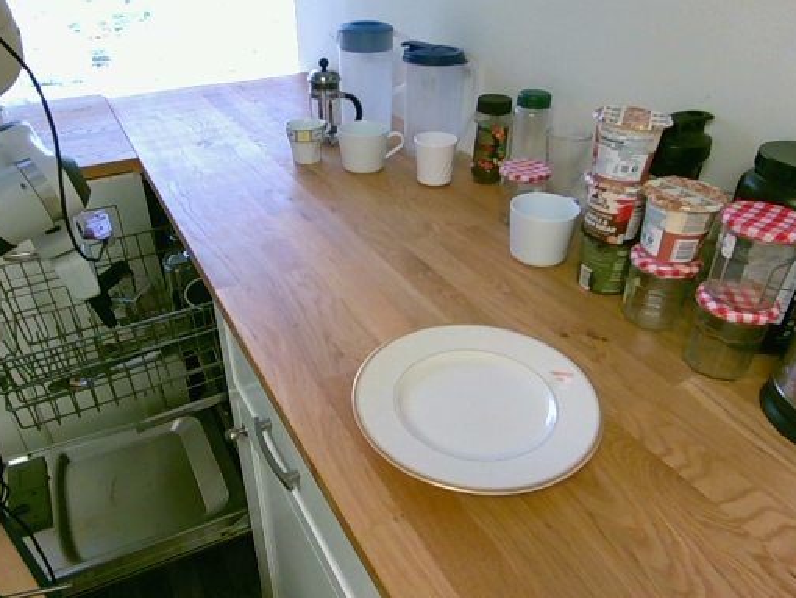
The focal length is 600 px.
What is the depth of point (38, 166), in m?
0.798
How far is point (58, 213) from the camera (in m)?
0.815
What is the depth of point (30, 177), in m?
0.789
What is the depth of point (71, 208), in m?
0.823
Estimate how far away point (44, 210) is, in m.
0.800
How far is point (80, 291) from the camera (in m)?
0.912
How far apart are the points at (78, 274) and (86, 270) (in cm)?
1.2
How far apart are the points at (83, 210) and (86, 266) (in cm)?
9.8
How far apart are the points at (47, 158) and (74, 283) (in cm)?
19.1
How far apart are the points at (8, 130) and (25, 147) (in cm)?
3.8
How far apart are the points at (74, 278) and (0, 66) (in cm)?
34.2
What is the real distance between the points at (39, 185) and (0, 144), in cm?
9.5
